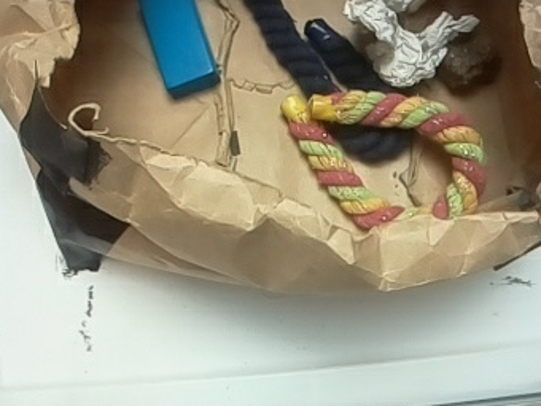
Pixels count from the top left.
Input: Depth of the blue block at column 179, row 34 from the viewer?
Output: 30.9cm
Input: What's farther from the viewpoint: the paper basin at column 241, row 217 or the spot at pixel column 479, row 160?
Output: the spot at pixel column 479, row 160
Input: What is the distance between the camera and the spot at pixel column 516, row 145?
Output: 29.5cm
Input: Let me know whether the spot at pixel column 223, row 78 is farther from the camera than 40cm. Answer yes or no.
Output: no
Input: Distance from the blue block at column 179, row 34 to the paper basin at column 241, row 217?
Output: 15.6cm
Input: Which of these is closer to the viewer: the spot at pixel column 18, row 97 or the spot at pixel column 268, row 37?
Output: the spot at pixel column 18, row 97
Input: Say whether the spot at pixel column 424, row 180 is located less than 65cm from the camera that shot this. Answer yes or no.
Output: yes
